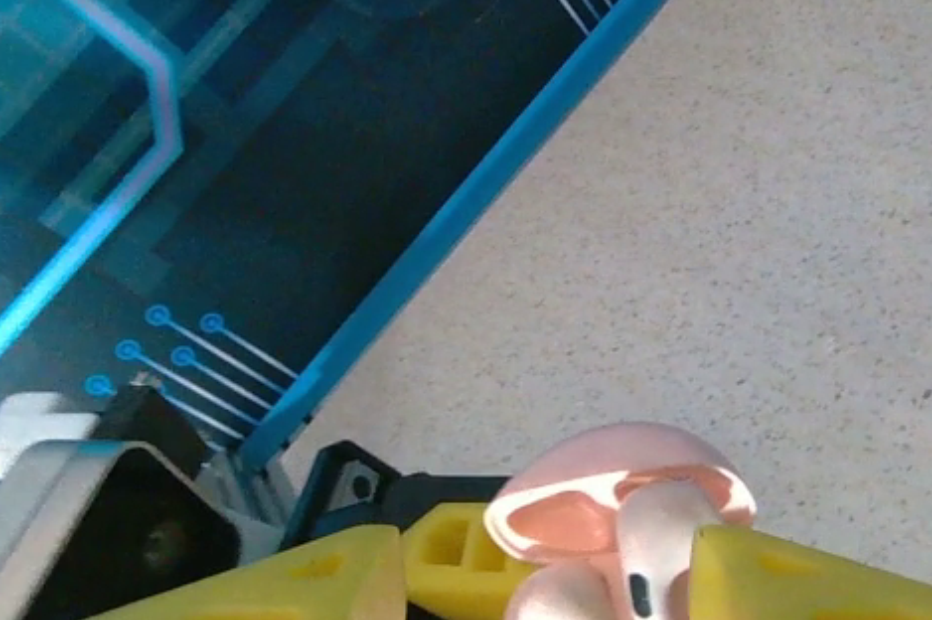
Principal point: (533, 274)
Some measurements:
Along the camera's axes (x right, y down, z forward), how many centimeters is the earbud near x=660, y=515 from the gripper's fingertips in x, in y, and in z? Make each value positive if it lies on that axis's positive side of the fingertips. (1.9, 0.3, 2.9)
